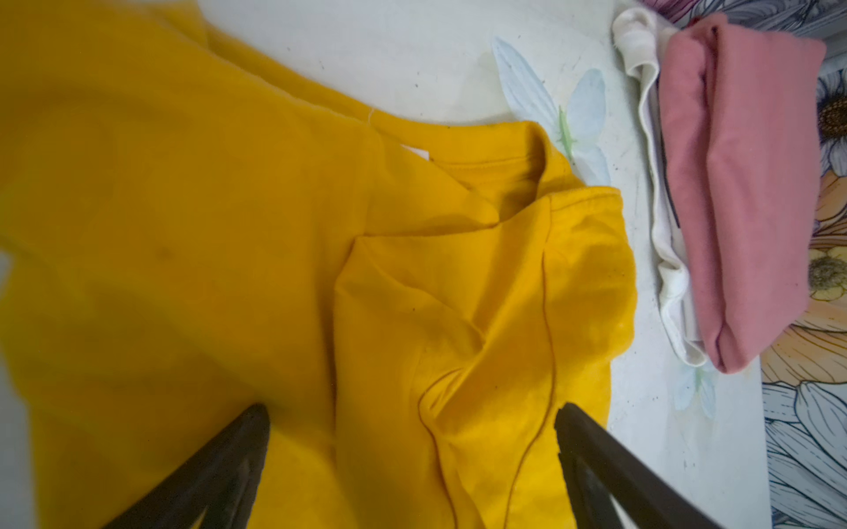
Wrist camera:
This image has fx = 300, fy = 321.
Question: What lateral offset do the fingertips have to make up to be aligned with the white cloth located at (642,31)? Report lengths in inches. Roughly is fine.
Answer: 6 inches to the right

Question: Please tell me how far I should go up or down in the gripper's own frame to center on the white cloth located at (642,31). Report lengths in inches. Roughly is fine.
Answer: 5 inches up

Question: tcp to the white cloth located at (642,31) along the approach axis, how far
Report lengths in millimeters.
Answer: ~179 millimeters

